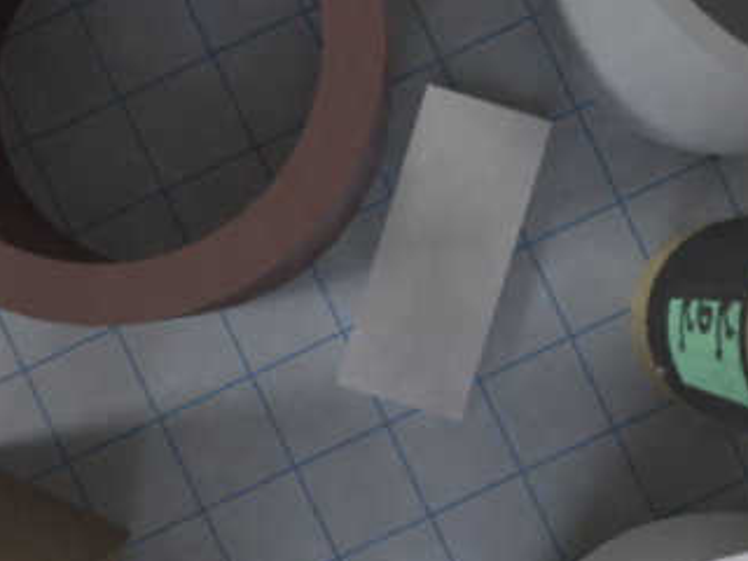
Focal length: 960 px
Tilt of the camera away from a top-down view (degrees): 2
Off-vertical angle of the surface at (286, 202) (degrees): 90
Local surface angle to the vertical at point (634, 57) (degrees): 3
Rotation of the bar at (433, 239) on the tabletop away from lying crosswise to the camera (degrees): 73
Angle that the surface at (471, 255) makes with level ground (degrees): 0
